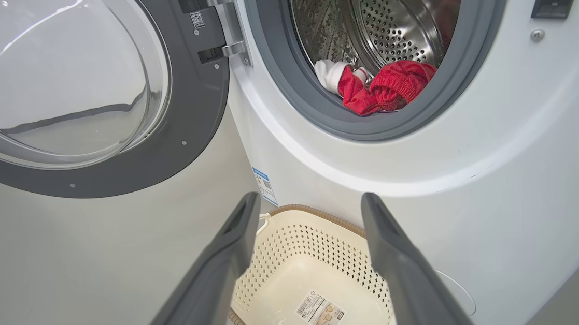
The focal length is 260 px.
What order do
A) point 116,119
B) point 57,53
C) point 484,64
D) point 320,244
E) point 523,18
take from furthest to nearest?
point 320,244 → point 116,119 → point 57,53 → point 484,64 → point 523,18

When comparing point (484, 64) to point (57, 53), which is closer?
point (484, 64)

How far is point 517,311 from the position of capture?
275mm

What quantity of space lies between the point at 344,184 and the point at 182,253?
0.451 metres

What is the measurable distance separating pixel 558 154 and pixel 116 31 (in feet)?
1.626

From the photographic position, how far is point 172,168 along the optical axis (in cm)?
48.8

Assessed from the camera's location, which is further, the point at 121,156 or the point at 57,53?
the point at 121,156

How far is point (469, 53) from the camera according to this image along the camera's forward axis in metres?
0.199

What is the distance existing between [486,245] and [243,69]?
43.8 cm

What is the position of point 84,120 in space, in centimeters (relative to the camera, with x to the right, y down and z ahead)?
(-30.6, -6.2, 38.2)

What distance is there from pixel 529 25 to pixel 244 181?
729 mm

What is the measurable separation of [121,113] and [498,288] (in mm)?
563

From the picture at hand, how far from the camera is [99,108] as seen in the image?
381 mm

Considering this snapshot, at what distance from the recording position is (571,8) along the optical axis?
142mm

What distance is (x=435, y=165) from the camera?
0.911 ft

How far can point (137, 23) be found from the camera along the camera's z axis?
1.118ft

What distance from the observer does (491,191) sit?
0.751 feet

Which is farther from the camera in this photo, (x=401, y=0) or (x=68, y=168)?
(x=401, y=0)

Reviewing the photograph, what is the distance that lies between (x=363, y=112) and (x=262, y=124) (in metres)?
0.200

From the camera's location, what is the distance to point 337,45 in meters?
0.547

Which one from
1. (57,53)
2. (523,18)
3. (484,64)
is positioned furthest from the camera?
(57,53)

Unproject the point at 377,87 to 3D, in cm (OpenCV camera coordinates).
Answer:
(13.1, -11.2, 37.1)

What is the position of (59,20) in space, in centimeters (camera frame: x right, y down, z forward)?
(-28.7, -17.8, 31.1)
